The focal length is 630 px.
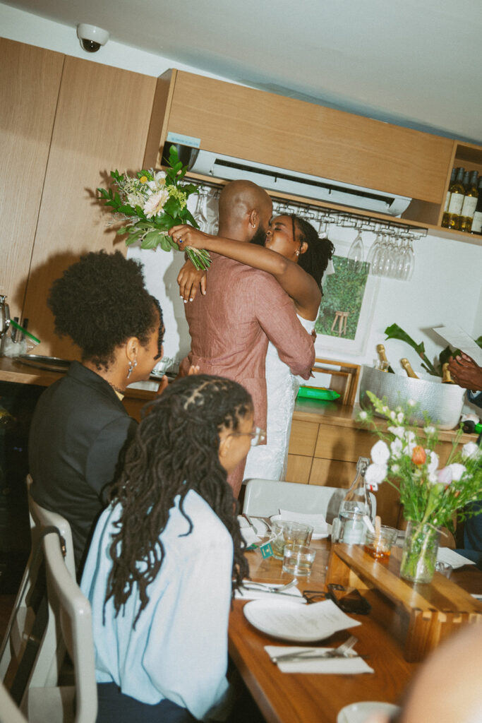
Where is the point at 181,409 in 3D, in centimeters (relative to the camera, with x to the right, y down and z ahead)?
(-11, 9, 120)

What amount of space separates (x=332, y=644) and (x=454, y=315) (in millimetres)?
3062

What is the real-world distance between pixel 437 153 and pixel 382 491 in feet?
5.87

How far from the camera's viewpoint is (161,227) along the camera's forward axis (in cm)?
209

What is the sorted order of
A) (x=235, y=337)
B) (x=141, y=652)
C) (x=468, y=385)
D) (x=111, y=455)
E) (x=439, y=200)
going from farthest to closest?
(x=439, y=200)
(x=468, y=385)
(x=235, y=337)
(x=111, y=455)
(x=141, y=652)

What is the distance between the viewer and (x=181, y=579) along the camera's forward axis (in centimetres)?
109

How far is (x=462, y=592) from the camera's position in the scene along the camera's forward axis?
50.3 inches

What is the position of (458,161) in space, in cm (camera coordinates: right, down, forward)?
(126, -116, 363)

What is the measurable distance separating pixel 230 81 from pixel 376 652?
3121 millimetres

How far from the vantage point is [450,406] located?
316 cm

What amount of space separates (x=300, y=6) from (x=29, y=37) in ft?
5.15

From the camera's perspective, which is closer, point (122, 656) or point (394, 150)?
point (122, 656)

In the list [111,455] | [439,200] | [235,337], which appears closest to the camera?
[111,455]

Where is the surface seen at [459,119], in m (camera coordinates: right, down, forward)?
(1.12, -1.24, 3.20)

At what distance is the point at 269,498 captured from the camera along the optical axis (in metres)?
2.07

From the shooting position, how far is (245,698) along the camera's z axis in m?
1.36

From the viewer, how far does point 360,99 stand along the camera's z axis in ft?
10.5

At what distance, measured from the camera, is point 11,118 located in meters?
2.99

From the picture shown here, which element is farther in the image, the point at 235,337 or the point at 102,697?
the point at 235,337

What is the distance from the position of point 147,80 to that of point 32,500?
2.37 metres

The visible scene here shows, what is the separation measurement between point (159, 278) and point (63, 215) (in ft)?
2.08

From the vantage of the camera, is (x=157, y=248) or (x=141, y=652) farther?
(x=157, y=248)

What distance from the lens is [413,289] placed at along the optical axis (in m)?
3.82
